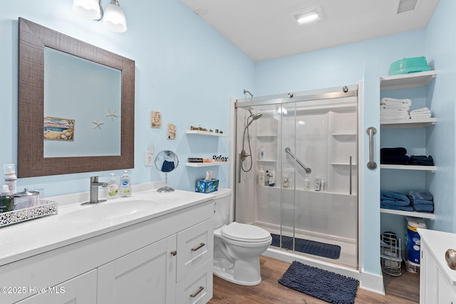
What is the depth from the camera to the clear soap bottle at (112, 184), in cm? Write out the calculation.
Edge pixels: (112, 173), (112, 198)
Physical span parallel to the image plane ≈ 16.4 cm
Span in the image = 198 - 173 = 25 px
Focal length ≈ 240 px
Distance from the camera = focal length * physical span / span in the image = 240 * 16.4 / 25 = 157.4 cm
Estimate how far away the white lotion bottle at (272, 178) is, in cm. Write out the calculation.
Edge pixels: (272, 170), (271, 186)
Physical span parallel to the image plane ≈ 20.0 cm
Span in the image = sqrt((272 - 271)^2 + (186 - 170)^2) = 16 px
Distance from the camera = focal length * physical span / span in the image = 240 * 20.0 / 16 = 300.0 cm
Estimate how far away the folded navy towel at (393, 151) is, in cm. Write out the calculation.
Edge pixels: (380, 151), (407, 151)
Physical span parallel to the image plane ≈ 26.1 cm
Span in the image = 407 - 380 = 27 px
Distance from the camera = focal length * physical span / span in the image = 240 * 26.1 / 27 = 232.0 cm
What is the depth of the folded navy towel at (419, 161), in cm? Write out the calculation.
Edge pixels: (408, 160), (433, 160)
Physical span parallel to the image plane ≈ 23.1 cm
Span in the image = 433 - 408 = 25 px
Distance from the camera = focal length * physical span / span in the image = 240 * 23.1 / 25 = 221.8 cm
